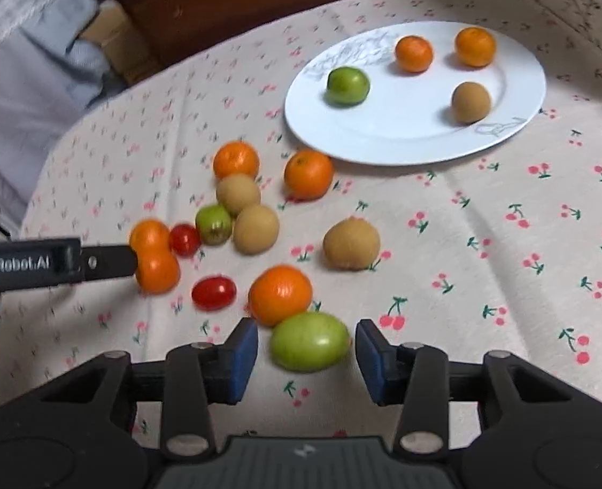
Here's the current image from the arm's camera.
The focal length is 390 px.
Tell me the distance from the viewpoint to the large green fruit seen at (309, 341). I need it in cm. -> 16.9 centimeters.
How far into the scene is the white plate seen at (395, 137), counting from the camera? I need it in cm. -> The depth is 25.2 centimeters.
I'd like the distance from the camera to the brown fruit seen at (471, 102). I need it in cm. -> 22.4 centimeters from the camera.
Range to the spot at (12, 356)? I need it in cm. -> Around 26.7 centimeters.
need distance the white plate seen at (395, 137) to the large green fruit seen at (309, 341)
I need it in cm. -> The distance is about 15.2 centimeters.
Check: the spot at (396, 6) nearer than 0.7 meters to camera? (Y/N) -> Y
